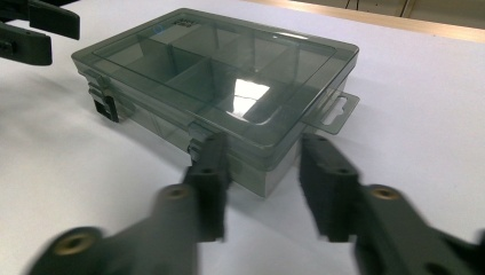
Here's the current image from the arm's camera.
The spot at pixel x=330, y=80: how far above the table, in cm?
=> 4.5 cm.
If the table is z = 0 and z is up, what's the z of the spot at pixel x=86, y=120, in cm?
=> 0.0 cm.
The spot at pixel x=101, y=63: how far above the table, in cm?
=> 4.7 cm.
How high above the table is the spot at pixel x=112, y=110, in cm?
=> 1.6 cm.
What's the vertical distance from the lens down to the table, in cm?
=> 13.6 cm.
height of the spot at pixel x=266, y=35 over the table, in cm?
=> 4.1 cm.
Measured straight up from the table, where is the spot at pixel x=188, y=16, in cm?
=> 4.4 cm.
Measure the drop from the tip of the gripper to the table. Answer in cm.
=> 5.2 cm.
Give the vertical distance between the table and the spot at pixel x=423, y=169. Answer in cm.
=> 0.0 cm.
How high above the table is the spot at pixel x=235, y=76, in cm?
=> 4.1 cm.
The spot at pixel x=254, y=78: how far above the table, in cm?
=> 4.1 cm.
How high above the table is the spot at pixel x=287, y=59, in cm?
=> 4.0 cm.
